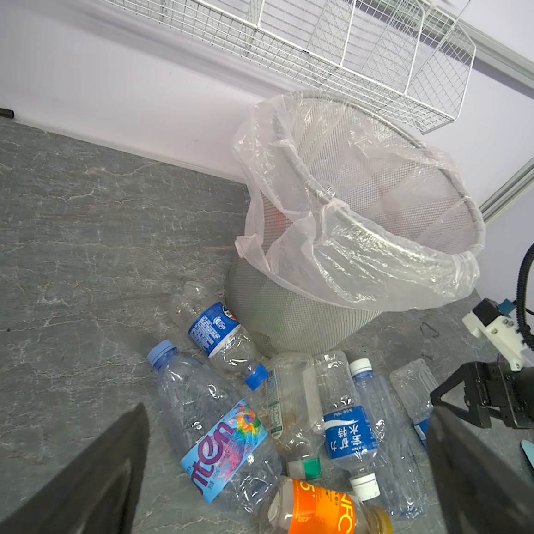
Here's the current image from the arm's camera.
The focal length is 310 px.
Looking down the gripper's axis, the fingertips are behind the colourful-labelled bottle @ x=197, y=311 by 11 in.
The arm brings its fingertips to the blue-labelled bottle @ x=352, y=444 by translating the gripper 4 in right, 11 in down and 7 in forward.
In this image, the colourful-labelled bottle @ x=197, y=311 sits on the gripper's left.
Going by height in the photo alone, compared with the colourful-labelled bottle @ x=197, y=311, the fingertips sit lower.
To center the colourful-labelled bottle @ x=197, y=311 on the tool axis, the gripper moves 4 in left and 6 in down.
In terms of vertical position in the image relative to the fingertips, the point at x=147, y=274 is further up.
